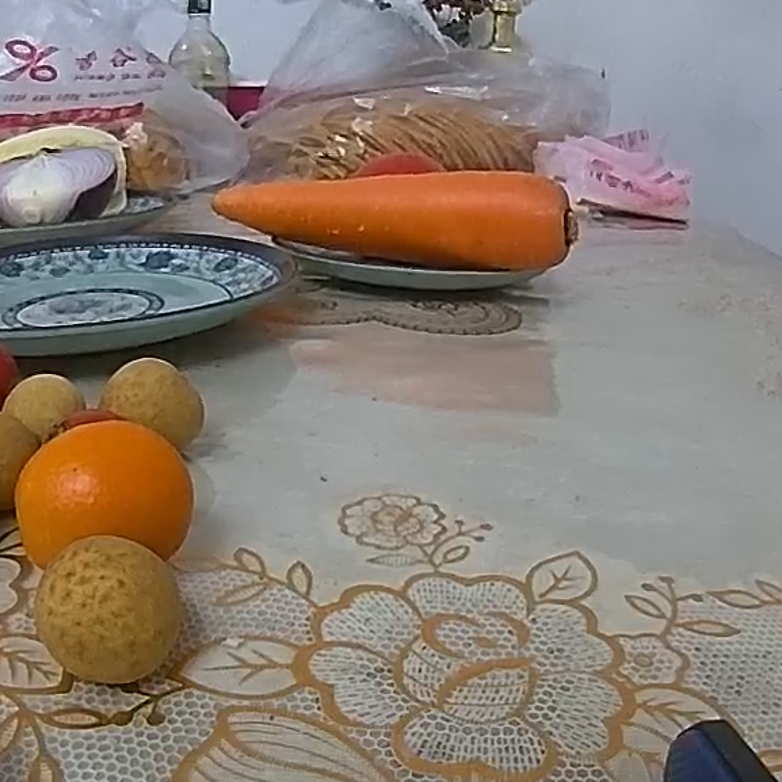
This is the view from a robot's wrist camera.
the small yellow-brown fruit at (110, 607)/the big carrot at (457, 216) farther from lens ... The big carrot.
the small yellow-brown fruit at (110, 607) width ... 1 inch.
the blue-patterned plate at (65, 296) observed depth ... 14 inches.
